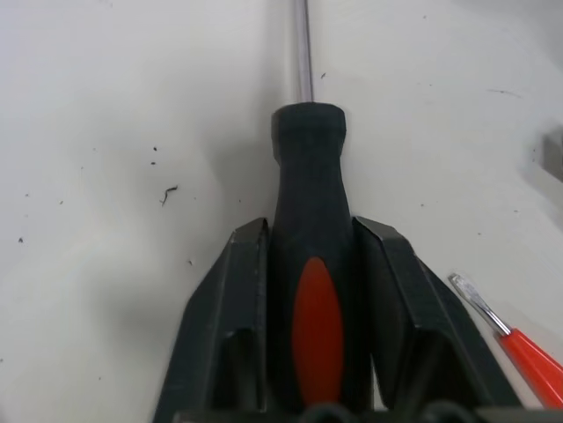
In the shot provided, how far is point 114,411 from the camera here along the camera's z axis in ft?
0.27

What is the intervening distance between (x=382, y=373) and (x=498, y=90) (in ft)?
0.34

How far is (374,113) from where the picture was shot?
0.361ft

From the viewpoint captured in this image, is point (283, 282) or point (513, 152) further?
point (513, 152)

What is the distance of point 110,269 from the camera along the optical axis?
9.5cm

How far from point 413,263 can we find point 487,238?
48mm

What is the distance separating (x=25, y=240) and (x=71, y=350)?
0.115 ft

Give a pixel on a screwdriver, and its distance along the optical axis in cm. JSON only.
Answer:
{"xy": [308, 292], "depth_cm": 7.3}

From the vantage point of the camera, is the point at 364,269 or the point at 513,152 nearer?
the point at 364,269

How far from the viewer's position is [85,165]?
0.10m

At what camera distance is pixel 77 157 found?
0.343ft

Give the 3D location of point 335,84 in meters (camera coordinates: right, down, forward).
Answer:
(0.018, -0.042, 0.112)

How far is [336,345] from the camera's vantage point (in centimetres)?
6.9

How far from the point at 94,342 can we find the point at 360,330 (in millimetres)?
67

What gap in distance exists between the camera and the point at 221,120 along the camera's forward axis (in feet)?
0.35

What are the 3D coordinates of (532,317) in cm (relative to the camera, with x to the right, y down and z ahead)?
(7.0, 2.9, 9.5)

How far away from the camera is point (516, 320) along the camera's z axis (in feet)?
0.31
